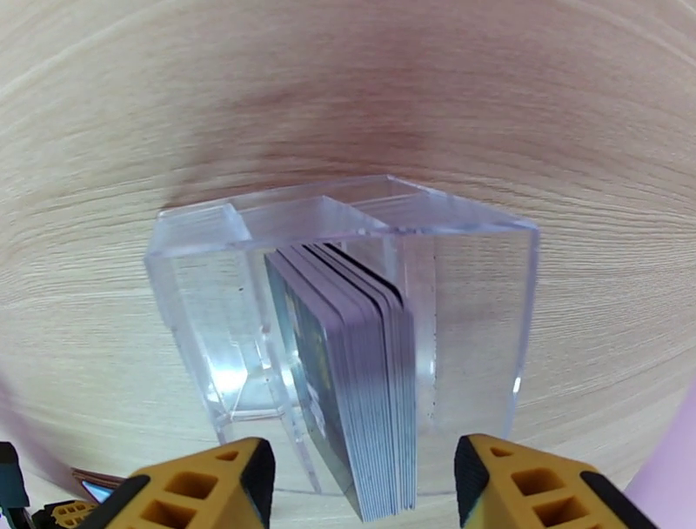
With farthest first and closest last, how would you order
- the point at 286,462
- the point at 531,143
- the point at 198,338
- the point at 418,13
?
1. the point at 286,462
2. the point at 198,338
3. the point at 531,143
4. the point at 418,13

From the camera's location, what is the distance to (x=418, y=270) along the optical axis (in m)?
0.146

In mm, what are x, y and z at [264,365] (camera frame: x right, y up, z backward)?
(-42, -41, -157)

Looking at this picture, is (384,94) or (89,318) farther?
(89,318)

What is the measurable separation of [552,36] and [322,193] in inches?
4.72

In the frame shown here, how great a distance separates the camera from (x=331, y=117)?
0.121 meters

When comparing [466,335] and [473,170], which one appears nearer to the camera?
[473,170]

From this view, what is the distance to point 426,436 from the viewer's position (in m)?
0.186

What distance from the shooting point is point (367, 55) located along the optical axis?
0.370ft

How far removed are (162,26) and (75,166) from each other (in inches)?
2.72

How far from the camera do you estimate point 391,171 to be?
13.0 centimetres

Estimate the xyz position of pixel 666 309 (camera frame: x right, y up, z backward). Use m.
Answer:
(0.206, -0.024, -0.174)

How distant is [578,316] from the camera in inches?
6.49

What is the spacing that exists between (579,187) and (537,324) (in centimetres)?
7.0

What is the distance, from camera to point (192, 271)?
0.138 m

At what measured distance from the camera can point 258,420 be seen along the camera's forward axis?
0.170 m

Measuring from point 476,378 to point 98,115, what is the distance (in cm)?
21.2

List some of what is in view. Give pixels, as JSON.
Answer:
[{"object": "clear case", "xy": [470, 287]}]
